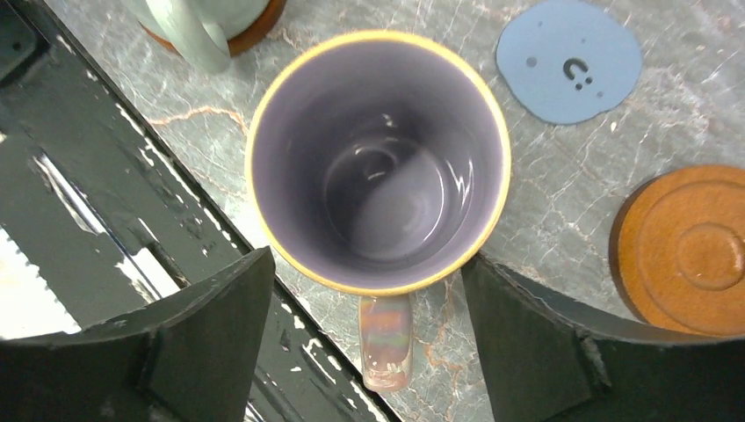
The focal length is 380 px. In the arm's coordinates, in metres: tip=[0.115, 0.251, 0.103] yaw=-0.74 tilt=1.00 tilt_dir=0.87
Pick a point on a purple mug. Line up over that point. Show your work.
Purple mug: at (377, 158)
Where the gripper would land: (378, 254)
Error right in the image ≈ 0.002 m
Error up in the image ≈ 0.048 m
Image right, in the arm's axes = (cos(yaw), sin(yaw)) = (cos(-0.74), sin(-0.74)) = (0.738, -0.674)
Image up, in the arm's axes = (-sin(yaw), cos(yaw)) = (0.674, 0.738)
Move = error right × image right + error up × image up = 0.002 × (0.738, -0.674) + 0.048 × (0.674, 0.738) = (0.034, 0.034) m
New position = tip + move = (0.115, 0.251) + (0.034, 0.034) = (0.149, 0.285) m
Distance to move = √(0.034² + 0.034²) = 0.048 m
Lined up already (within 0.02 m)? 0.048 ≥ 0.02, so no
